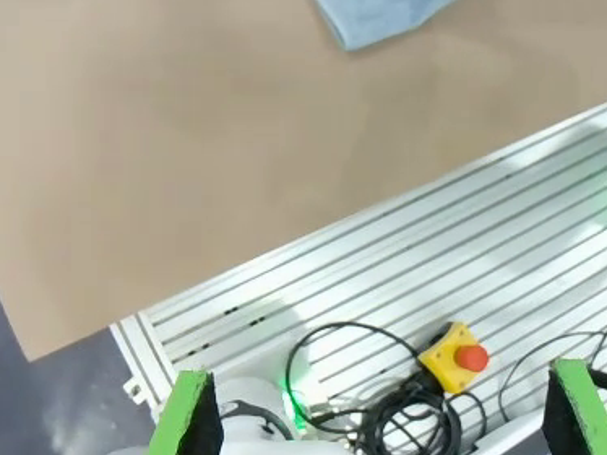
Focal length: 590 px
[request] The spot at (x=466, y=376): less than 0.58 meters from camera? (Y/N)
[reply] N
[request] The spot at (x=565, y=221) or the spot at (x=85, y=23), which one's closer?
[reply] spot at (x=85, y=23)
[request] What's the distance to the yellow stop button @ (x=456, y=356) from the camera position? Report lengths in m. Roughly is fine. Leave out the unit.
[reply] 0.78
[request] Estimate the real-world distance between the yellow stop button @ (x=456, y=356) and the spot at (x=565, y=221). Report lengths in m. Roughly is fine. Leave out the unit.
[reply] 0.30
